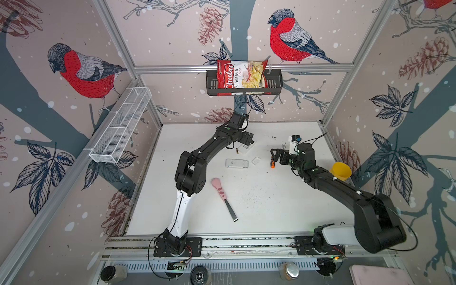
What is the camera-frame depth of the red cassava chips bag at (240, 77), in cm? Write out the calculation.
True span ≈ 25.0 cm
Edges: (216, 77), (264, 77)
Span in the image = 264 - 216 = 48 px
Focal length ≈ 170 px
Depth = focal length * true span / span in the image = 170 * 25.0 / 48 = 88.5 cm
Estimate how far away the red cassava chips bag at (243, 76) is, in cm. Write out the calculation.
True span ≈ 17.4 cm
Edges: (243, 59), (243, 94)
Span in the image = 94 - 59 = 35 px
Depth = focal length * true span / span in the image = 170 * 17.4 / 35 = 84.5 cm
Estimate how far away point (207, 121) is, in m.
1.267
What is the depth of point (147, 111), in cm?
113.0
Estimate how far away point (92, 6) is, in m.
0.699
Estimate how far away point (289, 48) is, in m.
0.900
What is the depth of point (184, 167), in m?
0.577
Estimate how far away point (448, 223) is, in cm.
54.5
